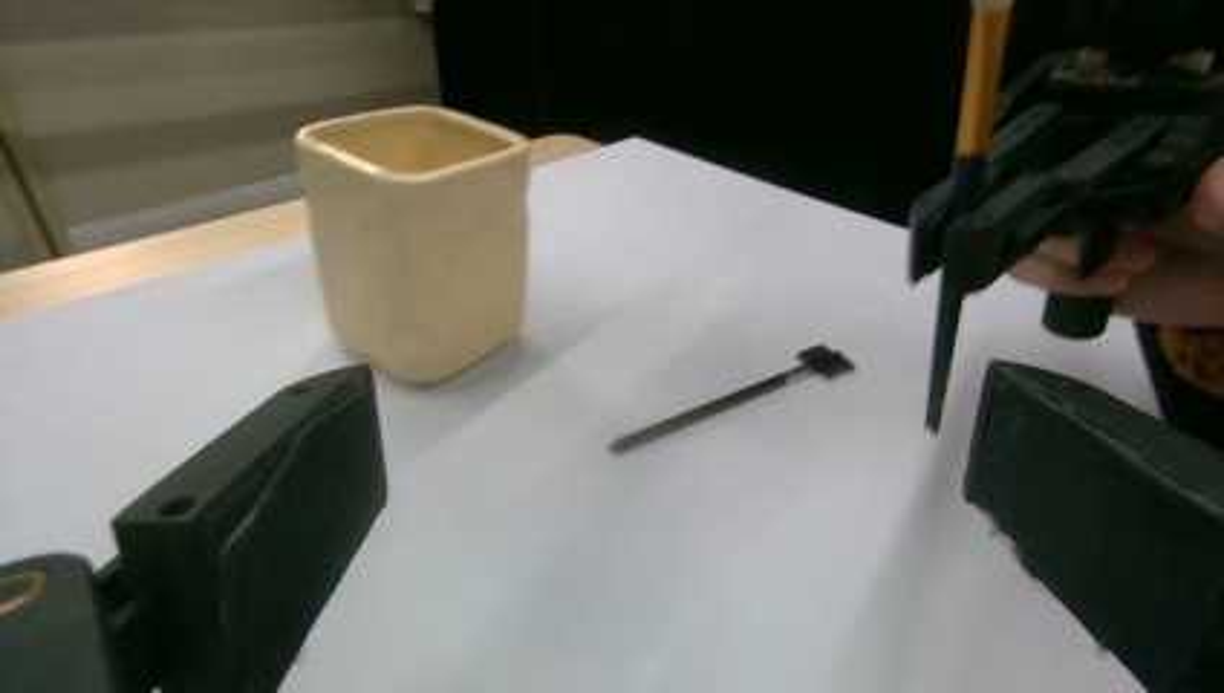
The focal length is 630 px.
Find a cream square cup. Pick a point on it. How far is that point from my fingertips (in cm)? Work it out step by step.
Where the fingertips would meet: pixel (666, 388), depth ≈ 11.4 cm
Cream square cup: pixel (396, 194), depth ≈ 24.6 cm
Forward = object depth − fingertip depth = 24.6 − 11.4 = 13.2 cm
Right of the fingertips ≈ -9.5 cm
Down from the fingertips ≈ -6.7 cm
Total distance = √(forward² + right² + down²) = √(13.2² + (-9.5)² + (-6.7)²) = 17.6 cm
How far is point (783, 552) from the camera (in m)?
0.252
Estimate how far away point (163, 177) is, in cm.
128.0
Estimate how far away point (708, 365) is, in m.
0.352
